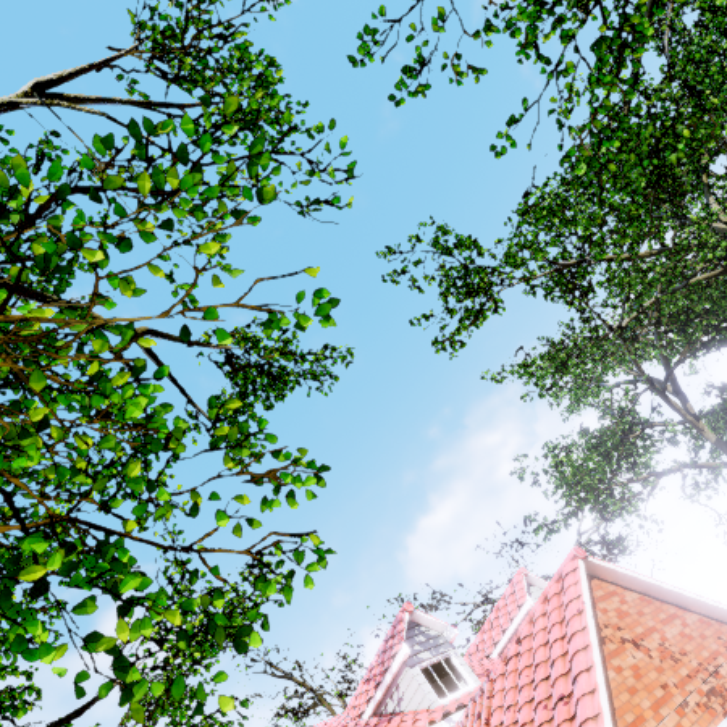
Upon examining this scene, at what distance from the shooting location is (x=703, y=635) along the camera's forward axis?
926cm

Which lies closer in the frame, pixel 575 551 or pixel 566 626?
pixel 566 626

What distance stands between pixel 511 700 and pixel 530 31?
10.2 metres

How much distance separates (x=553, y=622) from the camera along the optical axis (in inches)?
344

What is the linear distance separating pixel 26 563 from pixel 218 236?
8.35 ft

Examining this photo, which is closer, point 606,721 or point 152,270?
point 152,270

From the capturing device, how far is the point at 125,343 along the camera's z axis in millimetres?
4045

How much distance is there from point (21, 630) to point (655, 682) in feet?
28.1

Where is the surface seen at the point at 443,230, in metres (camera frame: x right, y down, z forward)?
(2.71, -4.48, 17.47)

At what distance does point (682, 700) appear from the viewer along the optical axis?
24.7ft

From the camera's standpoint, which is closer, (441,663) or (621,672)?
(621,672)

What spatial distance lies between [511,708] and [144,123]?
10070 millimetres

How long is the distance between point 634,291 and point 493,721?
1554 cm

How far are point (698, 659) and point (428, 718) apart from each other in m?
6.52

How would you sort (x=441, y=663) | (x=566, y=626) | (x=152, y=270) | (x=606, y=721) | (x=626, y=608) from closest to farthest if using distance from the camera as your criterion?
(x=152, y=270)
(x=606, y=721)
(x=566, y=626)
(x=626, y=608)
(x=441, y=663)

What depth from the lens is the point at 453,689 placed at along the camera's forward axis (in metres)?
14.7

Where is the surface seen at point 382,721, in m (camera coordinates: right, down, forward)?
(0.50, 9.40, 13.43)

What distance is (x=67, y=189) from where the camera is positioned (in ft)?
10.7

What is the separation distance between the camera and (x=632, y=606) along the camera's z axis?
9.25 m

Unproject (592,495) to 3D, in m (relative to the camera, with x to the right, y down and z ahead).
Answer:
(8.59, 4.95, 19.19)

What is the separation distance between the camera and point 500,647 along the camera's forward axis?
18149mm

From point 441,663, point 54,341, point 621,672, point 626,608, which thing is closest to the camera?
point 54,341

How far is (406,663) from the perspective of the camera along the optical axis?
1373 cm
